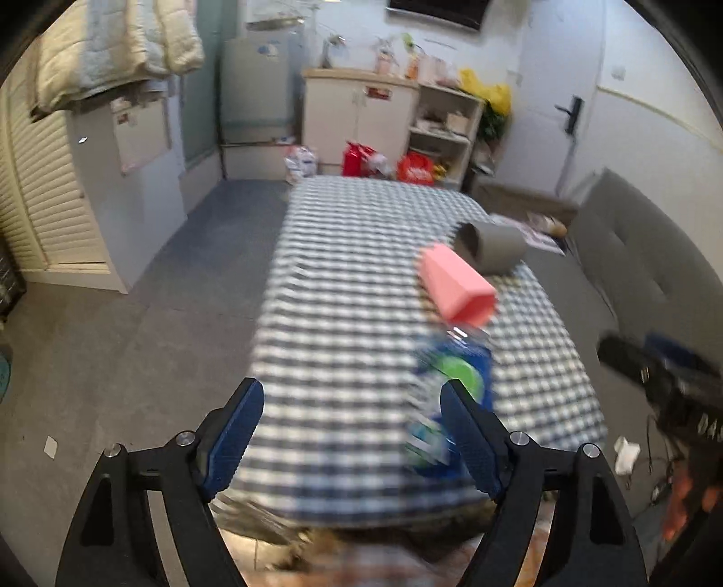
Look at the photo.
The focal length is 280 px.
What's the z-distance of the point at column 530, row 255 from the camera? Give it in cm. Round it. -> 83 centimeters.
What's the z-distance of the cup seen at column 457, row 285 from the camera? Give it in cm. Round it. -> 25 centimeters.
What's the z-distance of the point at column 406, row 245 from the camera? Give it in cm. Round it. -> 39 centimeters.
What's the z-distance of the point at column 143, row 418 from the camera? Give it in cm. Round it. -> 59 centimeters.
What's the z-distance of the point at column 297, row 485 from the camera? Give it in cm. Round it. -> 17 centimeters.
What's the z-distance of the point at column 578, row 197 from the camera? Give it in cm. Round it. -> 94 centimeters.
